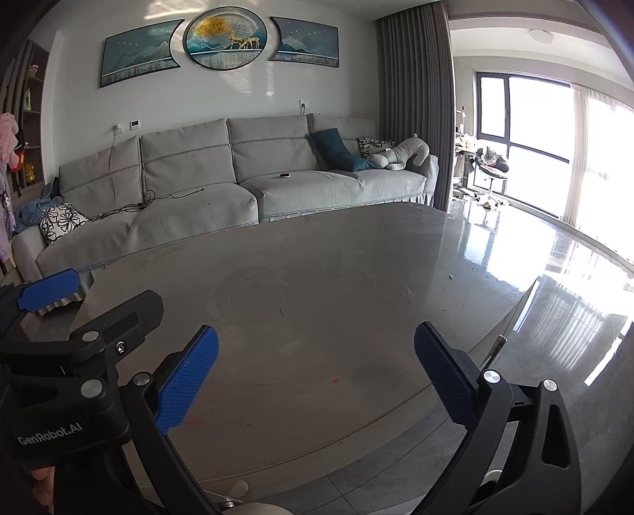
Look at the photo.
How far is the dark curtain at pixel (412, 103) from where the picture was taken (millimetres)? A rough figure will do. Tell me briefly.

Around 1987 millimeters.

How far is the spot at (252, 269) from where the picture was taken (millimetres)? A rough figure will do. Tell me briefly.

Around 516 millimeters.

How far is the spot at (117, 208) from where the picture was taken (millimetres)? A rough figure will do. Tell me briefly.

Around 1216 millimeters.

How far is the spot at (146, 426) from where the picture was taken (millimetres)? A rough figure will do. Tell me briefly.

Around 40 millimeters.

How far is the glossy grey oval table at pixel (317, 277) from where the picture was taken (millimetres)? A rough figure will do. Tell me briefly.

Around 483 millimeters.

